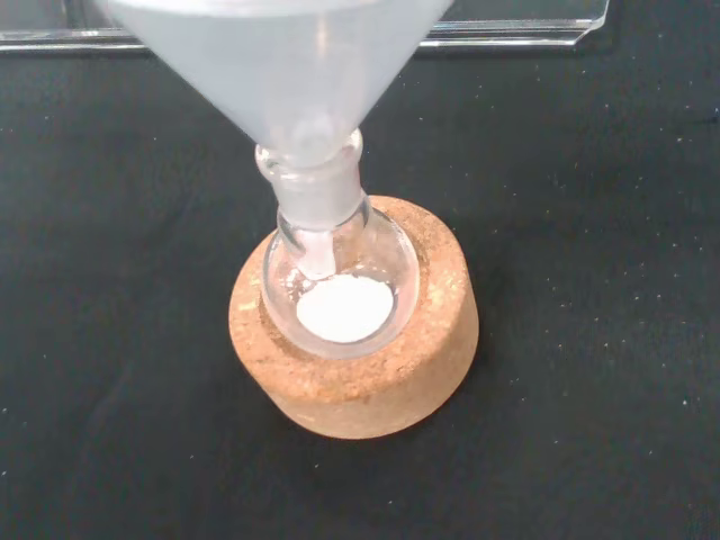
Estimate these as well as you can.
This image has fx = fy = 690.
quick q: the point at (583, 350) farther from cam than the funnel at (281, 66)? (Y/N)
Y
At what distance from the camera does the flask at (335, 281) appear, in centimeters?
20.5 cm
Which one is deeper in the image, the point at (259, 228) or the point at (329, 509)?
The point at (259, 228)
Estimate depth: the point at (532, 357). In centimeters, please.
22.2 cm
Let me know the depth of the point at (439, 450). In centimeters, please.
21.1 cm
